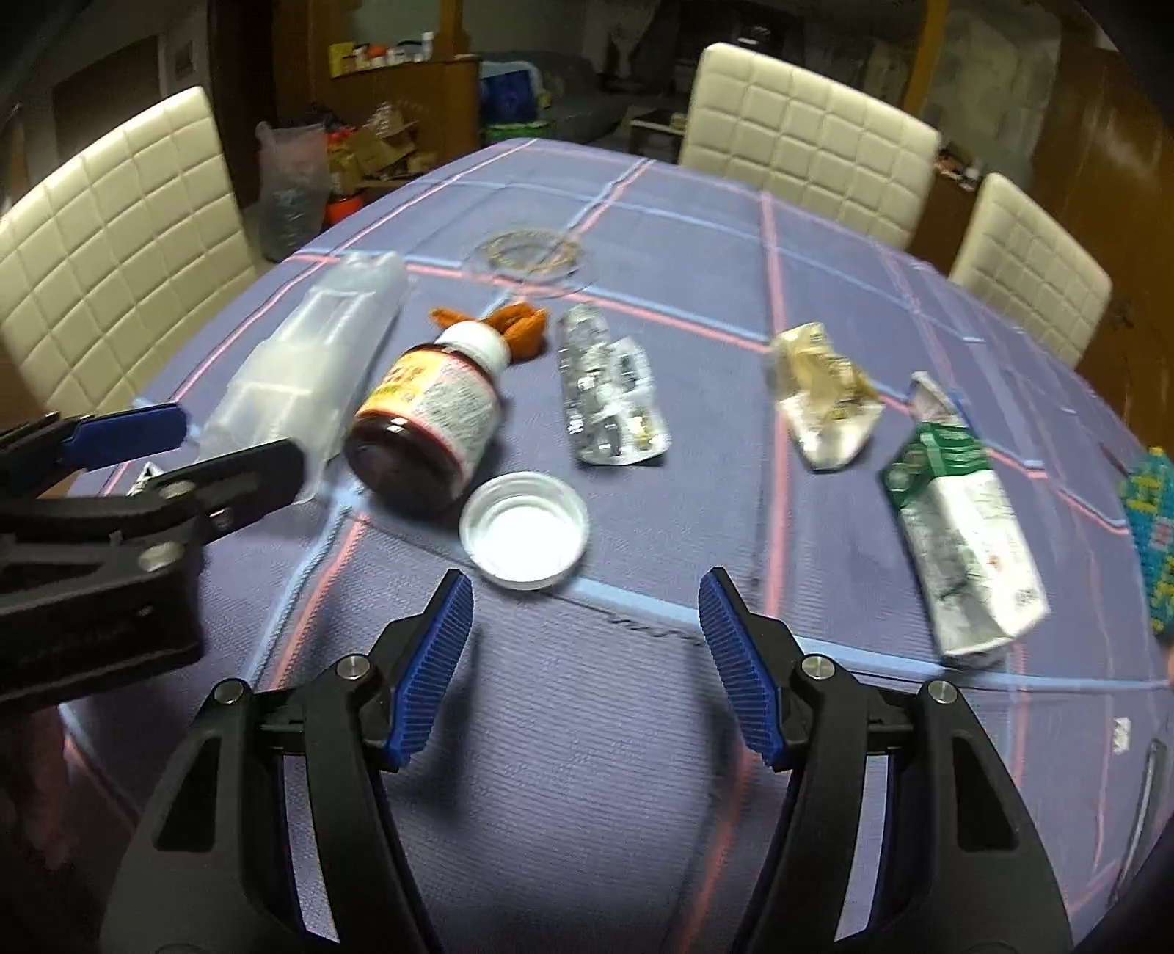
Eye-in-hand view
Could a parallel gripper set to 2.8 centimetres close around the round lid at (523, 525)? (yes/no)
no
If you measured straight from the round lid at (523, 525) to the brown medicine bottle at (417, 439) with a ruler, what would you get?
Estimated: 5 centimetres.
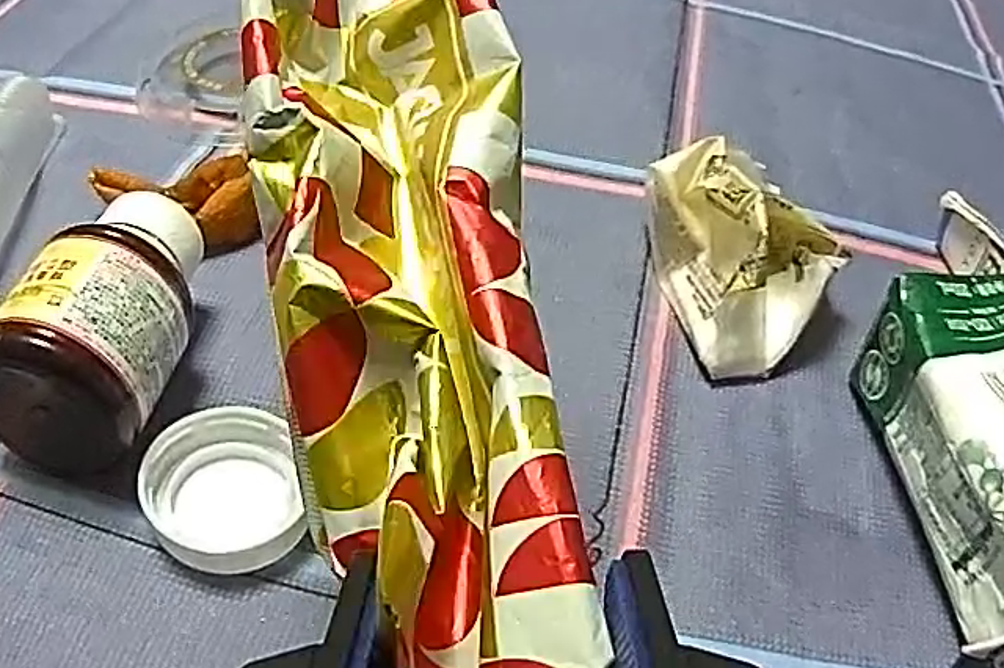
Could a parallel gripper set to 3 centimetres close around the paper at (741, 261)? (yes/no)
no
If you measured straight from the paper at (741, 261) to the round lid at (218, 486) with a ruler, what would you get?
Estimated: 15 centimetres.
